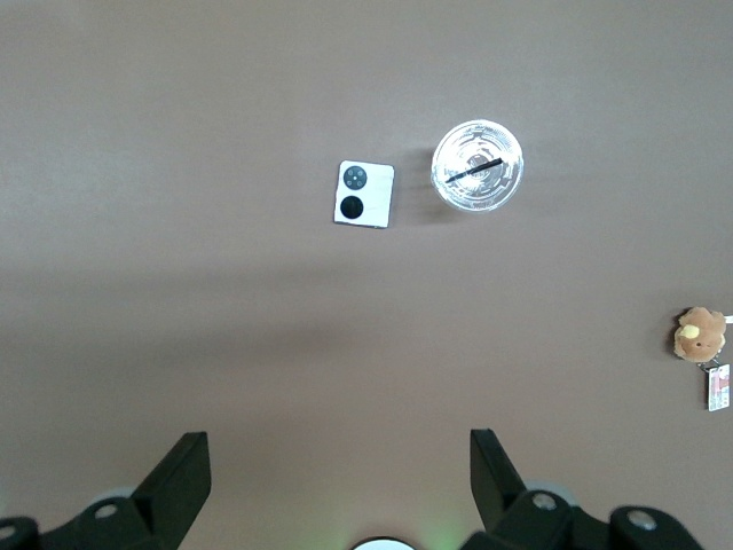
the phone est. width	0.08 meters
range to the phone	0.61 meters
